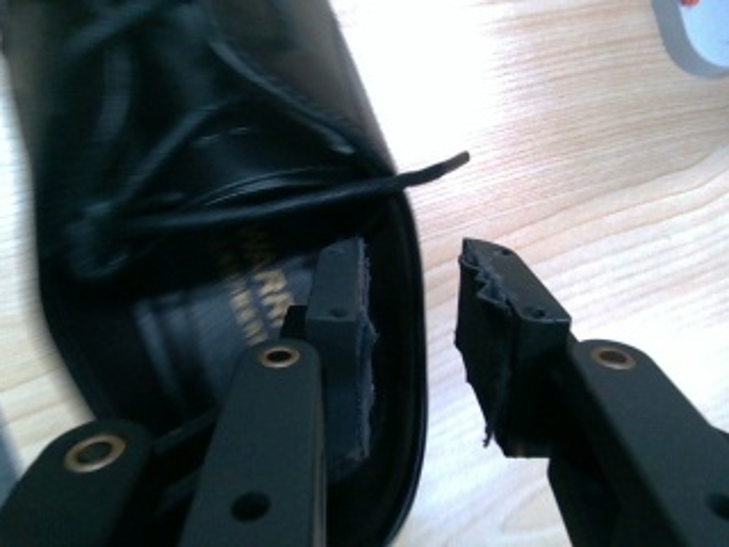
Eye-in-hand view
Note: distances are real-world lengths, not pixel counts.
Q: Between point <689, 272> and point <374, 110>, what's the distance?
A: Around 159 millimeters
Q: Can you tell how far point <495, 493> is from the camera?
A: Around 216 millimeters
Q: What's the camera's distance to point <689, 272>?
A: Around 222 millimeters
